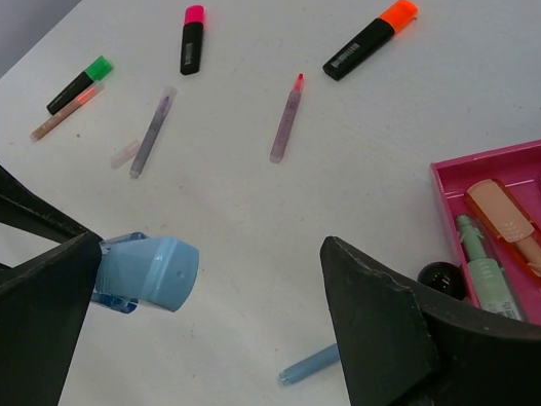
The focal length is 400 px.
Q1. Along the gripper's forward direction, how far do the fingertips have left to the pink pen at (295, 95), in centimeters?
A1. 26.2 centimeters

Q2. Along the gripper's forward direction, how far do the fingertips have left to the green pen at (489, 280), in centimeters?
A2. 4.5 centimeters

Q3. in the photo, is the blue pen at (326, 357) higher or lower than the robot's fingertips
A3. Lower

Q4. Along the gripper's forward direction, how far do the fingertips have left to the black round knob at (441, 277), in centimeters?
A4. 4.7 centimeters

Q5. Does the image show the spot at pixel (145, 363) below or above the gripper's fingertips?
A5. Below

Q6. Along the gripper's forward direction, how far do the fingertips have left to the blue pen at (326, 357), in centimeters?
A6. 1.6 centimeters

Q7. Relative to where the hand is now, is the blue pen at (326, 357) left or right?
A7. Right

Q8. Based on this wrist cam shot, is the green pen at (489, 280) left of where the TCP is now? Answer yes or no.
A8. No

